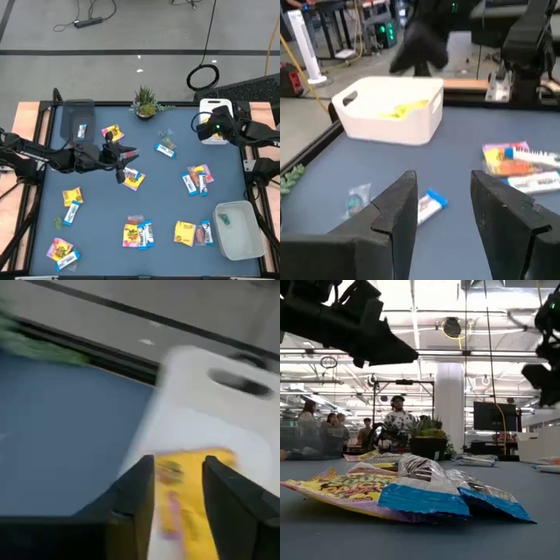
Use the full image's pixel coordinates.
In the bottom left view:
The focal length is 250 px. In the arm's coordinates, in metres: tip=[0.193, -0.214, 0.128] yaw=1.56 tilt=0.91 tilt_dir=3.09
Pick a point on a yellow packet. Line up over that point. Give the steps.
Yellow packet: at (178, 486)
Going straight down, the gripper lands at: (162, 517)
Offset right in the image ~ 0.014 m
Offset up in the image ~ 0.025 m
Image right, in the arm's axes = (cos(yaw), sin(yaw)) = (cos(1.56), sin(1.56)) = (0.011, 1.000)
Image up, in the arm's axes = (-sin(yaw), cos(yaw)) = (-1.000, 0.011)
Move = offset right * image right + offset up * image up = 0.014 * (0.011, 1.000) + 0.025 * (-1.000, 0.011) = (-0.025, 0.014) m
New position = tip + move = (0.193, -0.214) + (-0.025, 0.014) = (0.168, -0.200) m
Length of the move = sqrt((-0.025)**2 + 0.014**2) = 0.029 m
Lined up to begin with (within 0.02 m)? 0.029 >= 0.02, so no
